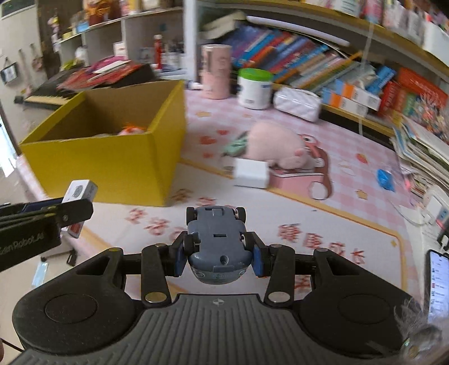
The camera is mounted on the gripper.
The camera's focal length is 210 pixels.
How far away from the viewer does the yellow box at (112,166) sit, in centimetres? I'd estimate 23.9 cm.
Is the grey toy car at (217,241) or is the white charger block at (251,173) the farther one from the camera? That's the white charger block.
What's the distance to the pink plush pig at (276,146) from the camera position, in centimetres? Approximately 32.6 cm.
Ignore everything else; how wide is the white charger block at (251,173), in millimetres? 57 mm or so.
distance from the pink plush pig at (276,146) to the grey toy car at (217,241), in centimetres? approx 25.0 cm
